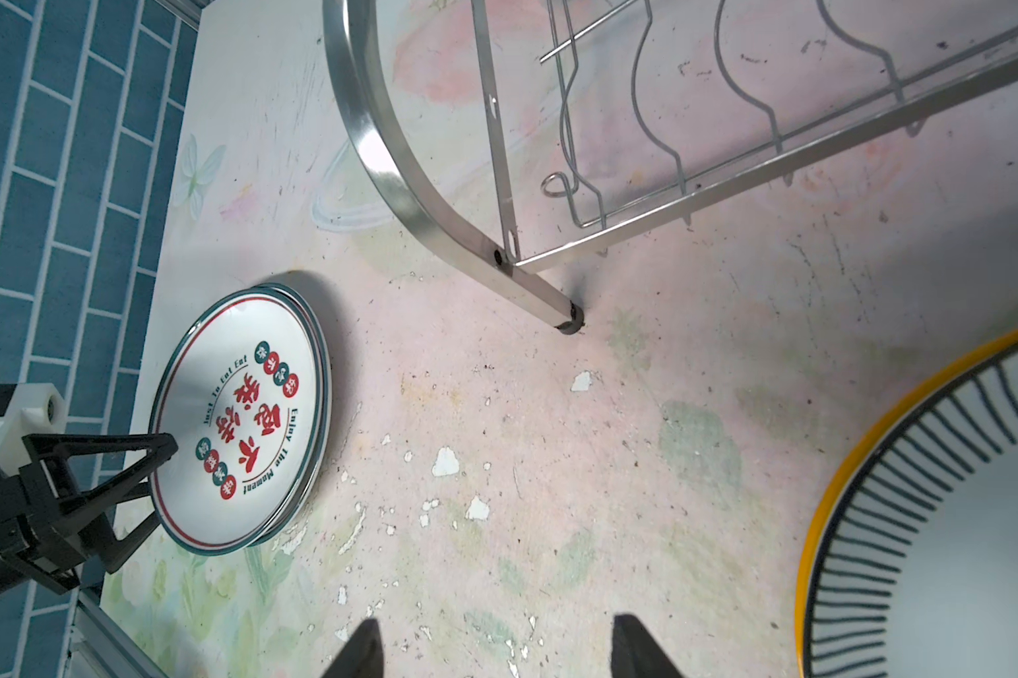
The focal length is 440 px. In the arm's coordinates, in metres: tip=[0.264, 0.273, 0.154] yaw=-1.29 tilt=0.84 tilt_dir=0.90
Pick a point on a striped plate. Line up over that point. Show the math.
Striped plate: at (944, 553)
Where the gripper would land: (652, 544)
Gap right in the picture ≈ 0.096 m
Gap up in the picture ≈ 0.009 m, after correcting for the viewing angle (in raw pixels, the point is below the landing spot)
Picture right, in the arm's axes = (cos(yaw), sin(yaw)) = (cos(-1.29), sin(-1.29)) = (0.277, -0.961)
Picture up, in the arm's axes = (-sin(yaw), cos(yaw)) = (0.961, 0.277)
Move = gap right × picture right + gap up × picture up = 0.096 × (0.277, -0.961) + 0.009 × (0.961, 0.277) = (0.035, -0.090) m
Goal = tip + move = (0.264, 0.273) + (0.035, -0.090) = (0.299, 0.183) m
Distance to move = √(0.035² + (-0.090)²) = 0.097 m
Already lined up (within 0.02 m)? 0.097 ≥ 0.02, so no
